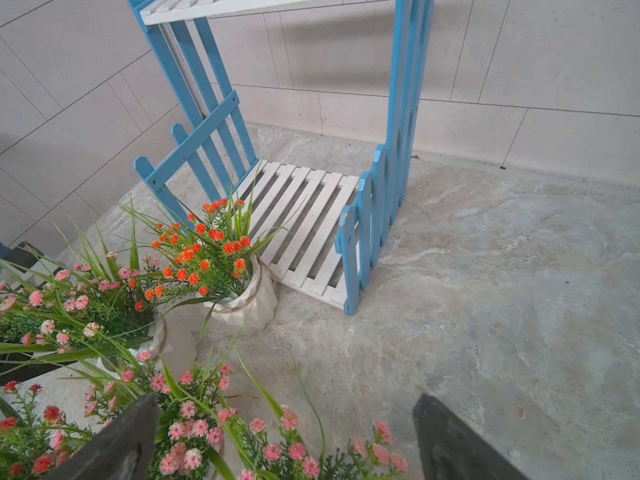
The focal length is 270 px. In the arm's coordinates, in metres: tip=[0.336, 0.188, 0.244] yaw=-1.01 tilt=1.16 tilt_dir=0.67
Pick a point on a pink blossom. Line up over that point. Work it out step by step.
Pink blossom: pixel (295, 449)
Spot straight below the gripper: (342, 459)
Gap right in the image ≈ -0.016 m
Gap up in the image ≈ -0.004 m
Image right, in the arm's axes = (cos(yaw), sin(yaw)) = (cos(-1.01), sin(-1.01)) = (0.532, -0.847)
Image up, in the arm's axes = (-sin(yaw), cos(yaw)) = (0.847, 0.532)
Move = gap right × image right + gap up × image up = -0.016 × (0.532, -0.847) + (-0.004) × (0.847, 0.532) = (-0.012, 0.011) m
New position = tip + move = (0.336, 0.188) + (-0.012, 0.011) = (0.324, 0.199) m
Distance to move = √((-0.012)² + 0.011²) = 0.016 m
Already lined up (within 0.02 m)? 0.016 < 0.02, so yes
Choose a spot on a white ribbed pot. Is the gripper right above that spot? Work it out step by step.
White ribbed pot: pixel (250, 309)
Spot straight below the gripper: (342, 459)
Gap right in the image ≈ -0.089 m
Gap up in the image ≈ 0.135 m
Image right, in the arm's axes = (cos(yaw), sin(yaw)) = (cos(-1.01), sin(-1.01)) = (0.532, -0.847)
Image up, in the arm's axes = (-sin(yaw), cos(yaw)) = (0.847, 0.532)
Move = gap right × image right + gap up × image up = -0.089 × (0.532, -0.847) + 0.135 × (0.847, 0.532) = (0.067, 0.147) m
New position = tip + move = (0.336, 0.188) + (0.067, 0.147) = (0.403, 0.335) m
Distance to move = √(0.067² + 0.147²) = 0.162 m
Lined up (within 0.02 m)? 0.162 ≥ 0.02, so no
